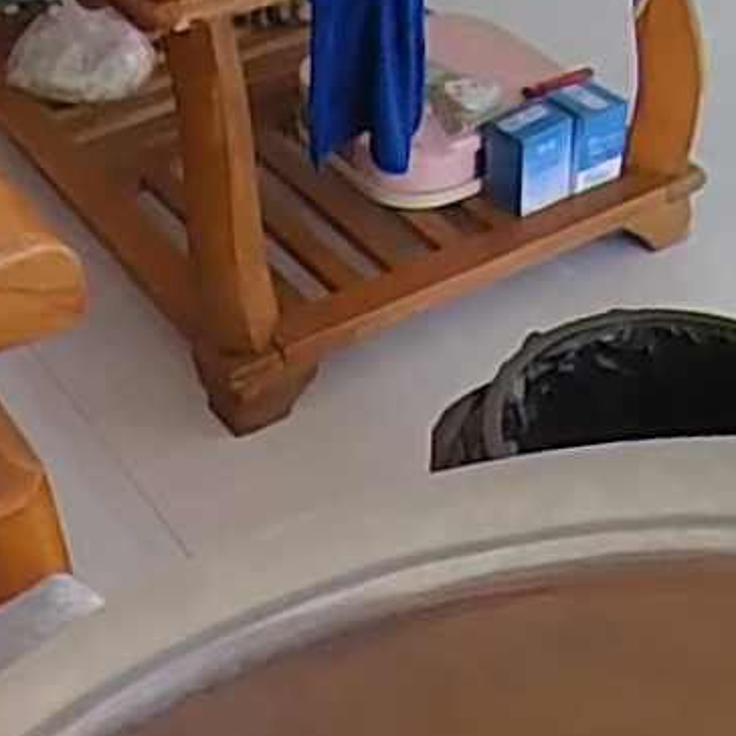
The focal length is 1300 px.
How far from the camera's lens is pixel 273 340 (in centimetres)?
112.4

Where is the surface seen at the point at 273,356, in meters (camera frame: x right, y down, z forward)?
(-0.082, -0.010, 1.119)

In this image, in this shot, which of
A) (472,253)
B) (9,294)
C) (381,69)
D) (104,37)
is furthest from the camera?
(104,37)

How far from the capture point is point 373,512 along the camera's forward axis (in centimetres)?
30.8

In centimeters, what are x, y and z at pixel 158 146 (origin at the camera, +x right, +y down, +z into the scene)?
(-22.8, -24.1, 140.0)

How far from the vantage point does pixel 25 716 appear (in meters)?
0.300

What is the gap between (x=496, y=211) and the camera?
1258mm

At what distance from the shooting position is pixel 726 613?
0.298 metres

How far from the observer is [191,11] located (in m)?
0.904

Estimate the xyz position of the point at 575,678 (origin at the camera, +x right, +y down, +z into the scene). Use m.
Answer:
(0.048, 0.073, 0.313)

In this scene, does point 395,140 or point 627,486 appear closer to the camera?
point 627,486

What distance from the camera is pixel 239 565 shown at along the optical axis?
30.9cm

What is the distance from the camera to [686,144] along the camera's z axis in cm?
125.1

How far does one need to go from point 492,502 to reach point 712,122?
149.6 centimetres

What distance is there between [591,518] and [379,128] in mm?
761

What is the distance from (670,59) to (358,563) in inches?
38.22

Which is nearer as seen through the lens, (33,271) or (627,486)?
(627,486)

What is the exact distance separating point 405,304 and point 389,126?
20.9 centimetres

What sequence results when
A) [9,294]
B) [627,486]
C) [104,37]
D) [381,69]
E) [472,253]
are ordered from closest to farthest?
[627,486], [9,294], [381,69], [472,253], [104,37]

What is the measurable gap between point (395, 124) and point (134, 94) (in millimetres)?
524

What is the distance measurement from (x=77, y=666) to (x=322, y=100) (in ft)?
2.513

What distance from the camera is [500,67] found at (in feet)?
4.932

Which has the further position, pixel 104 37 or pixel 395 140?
pixel 104 37
